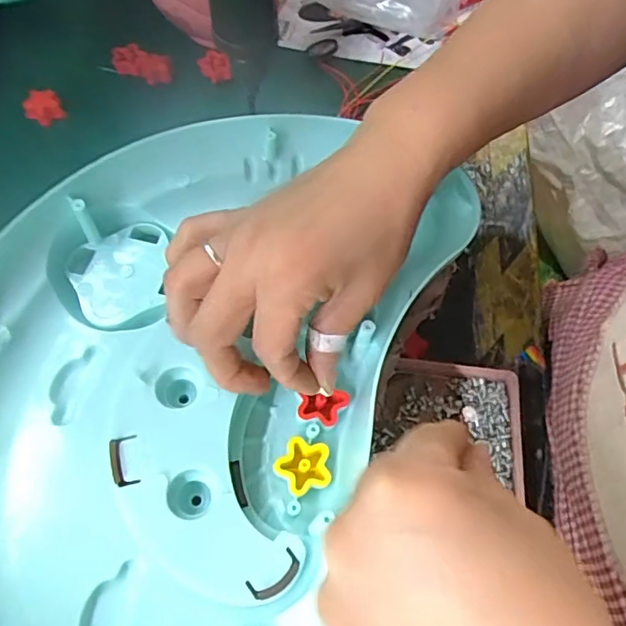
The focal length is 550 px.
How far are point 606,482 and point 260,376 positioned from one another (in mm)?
148

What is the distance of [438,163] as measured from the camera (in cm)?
23.7

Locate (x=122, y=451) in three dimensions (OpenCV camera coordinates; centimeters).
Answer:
(-8.6, 6.2, 24.7)

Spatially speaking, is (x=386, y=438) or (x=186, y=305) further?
(x=386, y=438)

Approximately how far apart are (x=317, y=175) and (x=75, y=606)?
0.203m

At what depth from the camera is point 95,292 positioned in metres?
0.291

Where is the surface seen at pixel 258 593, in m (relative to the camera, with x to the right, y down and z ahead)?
(-0.022, 0.114, 0.223)

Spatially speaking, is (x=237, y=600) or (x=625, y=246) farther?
(x=625, y=246)

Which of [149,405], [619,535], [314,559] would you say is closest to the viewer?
[619,535]

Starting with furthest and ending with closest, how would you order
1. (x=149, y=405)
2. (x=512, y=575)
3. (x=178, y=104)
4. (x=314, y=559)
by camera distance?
(x=178, y=104), (x=149, y=405), (x=314, y=559), (x=512, y=575)

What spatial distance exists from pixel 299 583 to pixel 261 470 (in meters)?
0.057

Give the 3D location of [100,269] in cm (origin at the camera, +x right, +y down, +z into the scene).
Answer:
(-11.5, -2.4, 29.9)

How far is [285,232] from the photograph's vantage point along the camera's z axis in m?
0.218

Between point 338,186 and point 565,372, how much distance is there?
0.497 ft

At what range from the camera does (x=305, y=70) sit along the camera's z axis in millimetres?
443

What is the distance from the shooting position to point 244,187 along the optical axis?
0.323 m

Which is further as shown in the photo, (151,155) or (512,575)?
(151,155)

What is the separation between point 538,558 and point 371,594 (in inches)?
1.71

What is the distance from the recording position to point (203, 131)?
309 millimetres

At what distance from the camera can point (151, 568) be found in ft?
0.753

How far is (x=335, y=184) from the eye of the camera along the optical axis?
227 mm

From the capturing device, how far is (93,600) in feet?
0.735

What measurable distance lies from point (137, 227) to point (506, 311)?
232 millimetres
